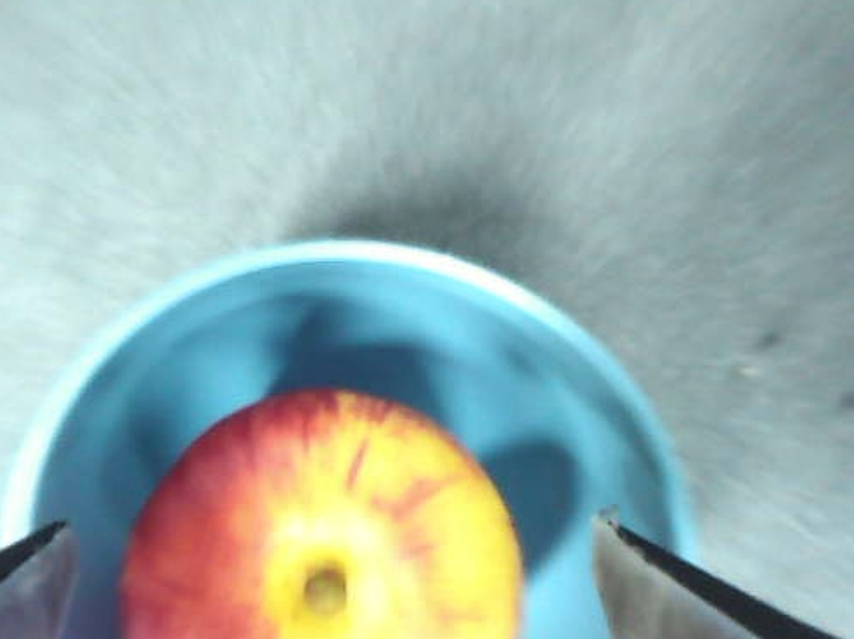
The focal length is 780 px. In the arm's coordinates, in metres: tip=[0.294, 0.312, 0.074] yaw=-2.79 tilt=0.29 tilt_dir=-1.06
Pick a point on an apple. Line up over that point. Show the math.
Apple: at (323, 582)
Where the gripper would land: (342, 541)
Gap right in the image ≈ -0.003 m
Gap up in the image ≈ -0.004 m
Image right, in the arm's axes = (cos(yaw), sin(yaw)) = (cos(-2.79), sin(-2.79)) = (-0.939, -0.344)
Image up, in the arm's axes = (-sin(yaw), cos(yaw)) = (0.344, -0.939)
Move = gap right · image right + gap up · image up = -0.003 · (-0.939, -0.344) + (-0.004) · (0.344, -0.939) = (0.001, 0.005) m
Target = tip + move = (0.294, 0.312) + (0.001, 0.005) = (0.295, 0.317) m
Length of the move = √(0.001² + 0.005²) = 0.005 m
Lined up to begin with (within 0.02 m)? 0.005 < 0.02, so yes
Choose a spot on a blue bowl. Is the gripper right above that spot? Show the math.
Blue bowl: at (420, 328)
Where the gripper would land: (342, 541)
Gap right in the image ≈ 0.016 m
Gap up in the image ≈ 0.037 m
Image right, in the arm's axes = (cos(yaw), sin(yaw)) = (cos(-2.79), sin(-2.79)) = (-0.939, -0.344)
Image up, in the arm's axes = (-sin(yaw), cos(yaw)) = (0.344, -0.939)
Move = gap right · image right + gap up · image up = 0.016 · (-0.939, -0.344) + 0.037 · (0.344, -0.939) = (-0.002, -0.040) m
Target = tip + move = (0.294, 0.312) + (-0.002, -0.040) = (0.292, 0.272) m
Length of the move = √((-0.002)² + (-0.040)²) = 0.040 m
Lined up (within 0.02 m)? 0.040 ≥ 0.02, so no
